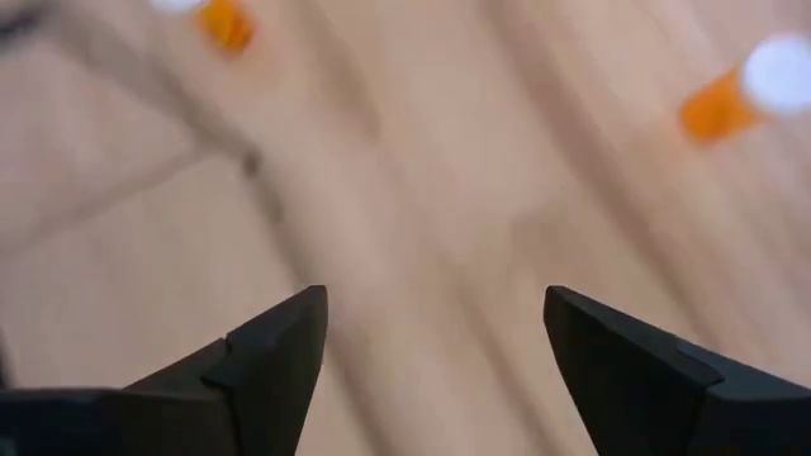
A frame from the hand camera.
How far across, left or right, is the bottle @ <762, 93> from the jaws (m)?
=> right 0.202 m
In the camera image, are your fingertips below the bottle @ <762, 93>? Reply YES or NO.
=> YES
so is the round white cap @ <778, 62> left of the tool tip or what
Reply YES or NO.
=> NO
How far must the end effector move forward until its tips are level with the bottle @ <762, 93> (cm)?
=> 15.9 cm
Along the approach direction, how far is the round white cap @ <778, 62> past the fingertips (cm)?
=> 16.8 cm
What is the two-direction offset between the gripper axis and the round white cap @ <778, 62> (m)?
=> right 0.214 m; up 0.065 m
